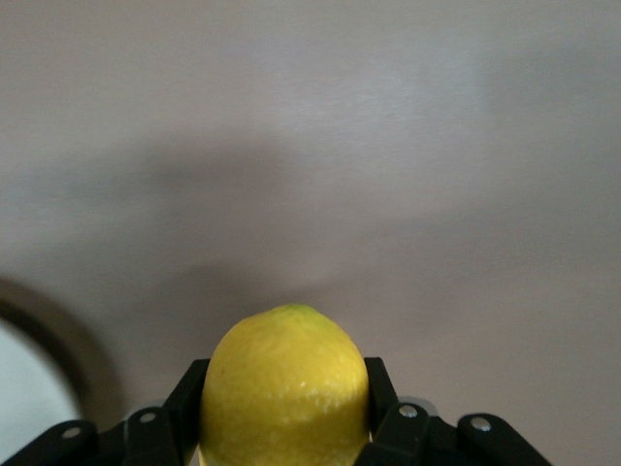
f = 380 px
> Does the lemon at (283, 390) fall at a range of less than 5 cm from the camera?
no
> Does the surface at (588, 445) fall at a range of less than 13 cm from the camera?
no
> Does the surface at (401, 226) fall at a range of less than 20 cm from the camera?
no
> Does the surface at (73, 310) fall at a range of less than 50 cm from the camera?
yes
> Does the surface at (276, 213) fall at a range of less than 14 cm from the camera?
no
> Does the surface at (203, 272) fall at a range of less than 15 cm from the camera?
no
